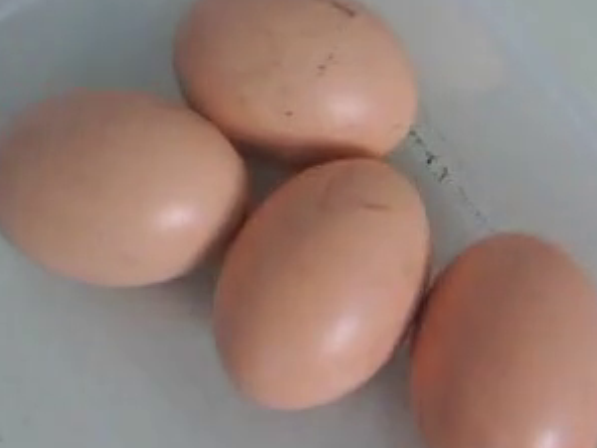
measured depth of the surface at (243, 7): 22.3 centimetres.
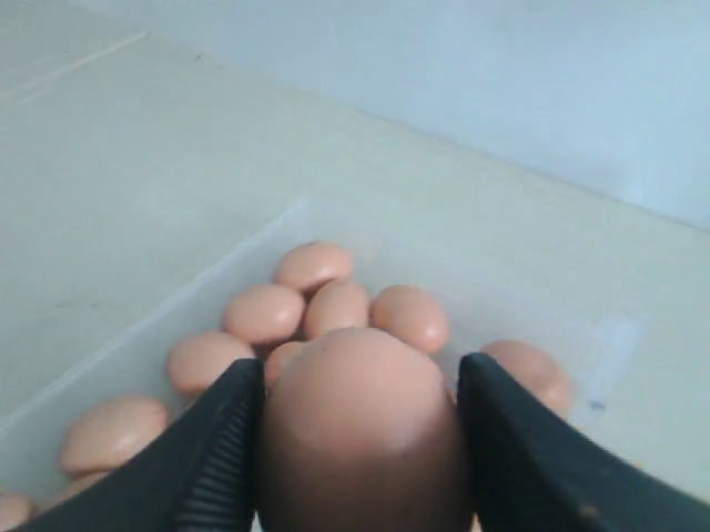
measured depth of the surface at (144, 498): 6.9 centimetres.
